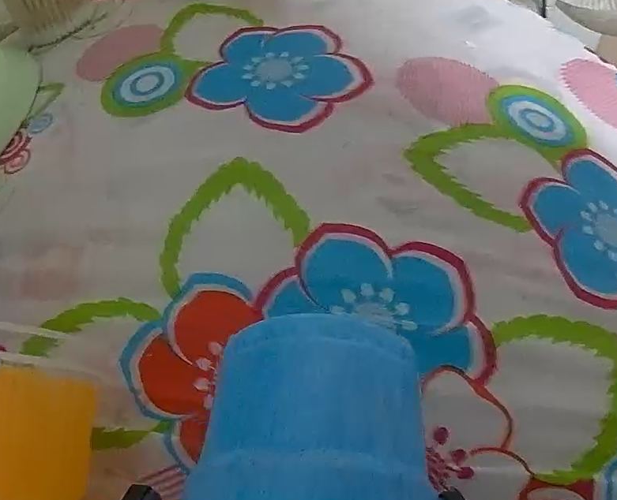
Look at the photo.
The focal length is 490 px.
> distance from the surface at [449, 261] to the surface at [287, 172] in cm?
7.5 cm
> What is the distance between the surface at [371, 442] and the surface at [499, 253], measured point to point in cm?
11.1 cm
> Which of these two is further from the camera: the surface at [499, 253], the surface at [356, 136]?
the surface at [356, 136]
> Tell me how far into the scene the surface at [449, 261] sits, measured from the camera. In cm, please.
17.4 cm
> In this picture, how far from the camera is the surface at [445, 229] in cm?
18.2 cm
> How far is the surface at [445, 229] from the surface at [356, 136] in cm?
5.8 cm
